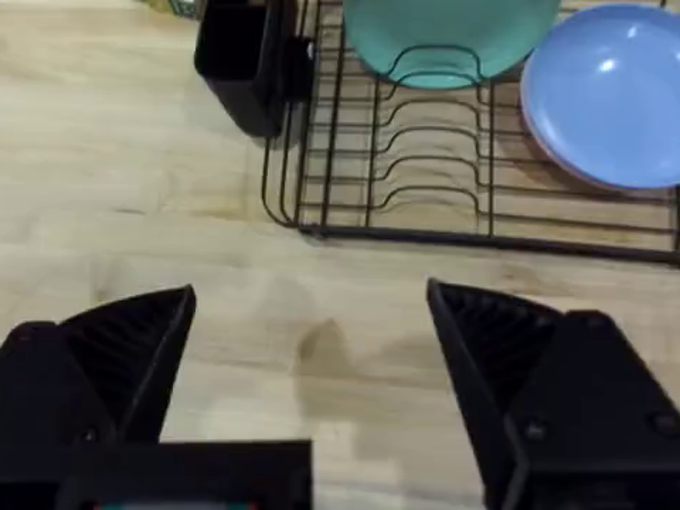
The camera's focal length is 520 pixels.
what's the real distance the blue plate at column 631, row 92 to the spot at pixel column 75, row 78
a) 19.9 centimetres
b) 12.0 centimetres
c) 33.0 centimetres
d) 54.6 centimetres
d) 54.6 centimetres

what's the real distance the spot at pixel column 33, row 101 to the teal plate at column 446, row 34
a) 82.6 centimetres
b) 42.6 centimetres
b) 42.6 centimetres

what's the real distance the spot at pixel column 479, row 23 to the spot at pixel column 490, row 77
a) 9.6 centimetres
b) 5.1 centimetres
b) 5.1 centimetres

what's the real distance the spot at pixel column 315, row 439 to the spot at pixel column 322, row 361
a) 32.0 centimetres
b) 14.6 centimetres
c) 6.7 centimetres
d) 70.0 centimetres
c) 6.7 centimetres

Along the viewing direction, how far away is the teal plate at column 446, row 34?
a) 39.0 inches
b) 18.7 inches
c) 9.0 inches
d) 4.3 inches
b) 18.7 inches

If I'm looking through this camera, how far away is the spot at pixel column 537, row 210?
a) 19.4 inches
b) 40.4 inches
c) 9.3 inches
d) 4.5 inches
a) 19.4 inches

